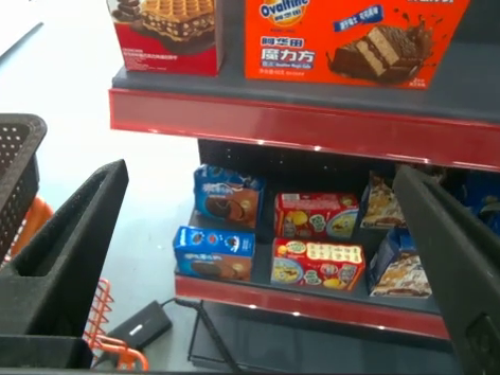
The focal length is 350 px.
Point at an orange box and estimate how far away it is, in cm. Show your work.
Pixel: (350, 42)
Opposite edges: (246, 44), (448, 44)
Size in pixels = 448 - 246 = 202 px
Physical size: about 17.3 cm
Depth = focal length * physical size / size in pixels = 350 * 17.3 / 202 = 30.0 cm
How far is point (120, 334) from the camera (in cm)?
105.8
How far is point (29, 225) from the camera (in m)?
0.407
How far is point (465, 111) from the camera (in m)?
0.306
